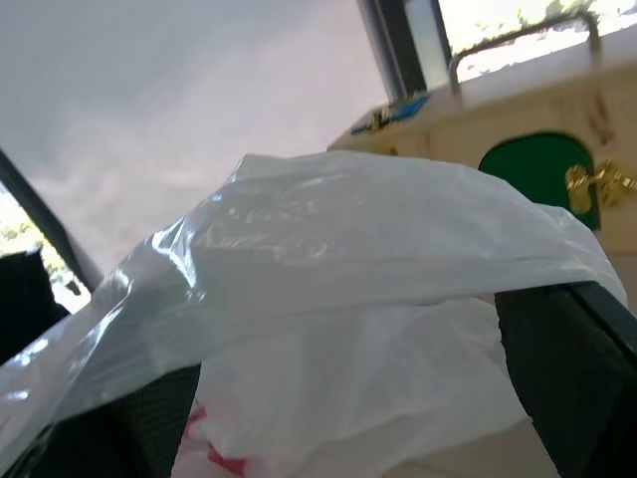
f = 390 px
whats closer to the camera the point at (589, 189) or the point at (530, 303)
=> point at (530, 303)
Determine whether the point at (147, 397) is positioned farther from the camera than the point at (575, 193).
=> No.
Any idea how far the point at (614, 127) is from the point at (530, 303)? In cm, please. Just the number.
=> 25.5
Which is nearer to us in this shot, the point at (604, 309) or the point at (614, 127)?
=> point at (604, 309)
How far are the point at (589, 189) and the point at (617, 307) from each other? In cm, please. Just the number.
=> 26.9
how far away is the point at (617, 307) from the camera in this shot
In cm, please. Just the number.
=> 6.4
